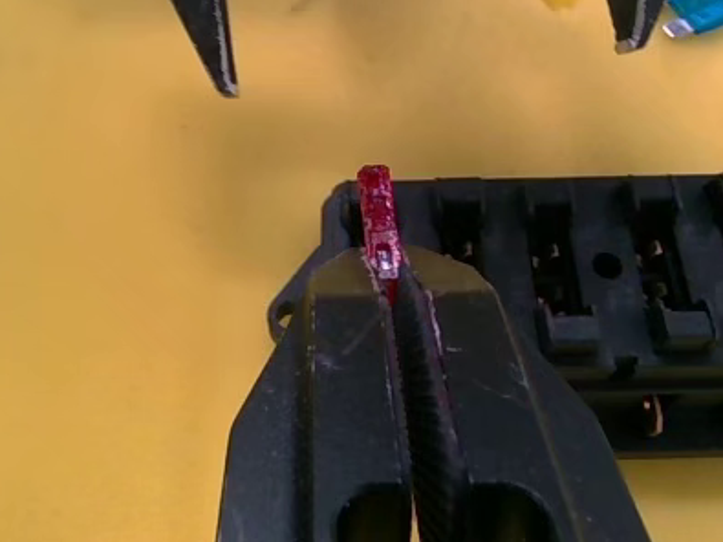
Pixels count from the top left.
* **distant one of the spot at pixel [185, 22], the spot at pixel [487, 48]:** the spot at pixel [487, 48]
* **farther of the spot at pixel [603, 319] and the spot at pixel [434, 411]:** the spot at pixel [603, 319]
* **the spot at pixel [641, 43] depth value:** 5 in
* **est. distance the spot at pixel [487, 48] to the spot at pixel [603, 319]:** 3 in
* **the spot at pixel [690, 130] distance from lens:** 6 in
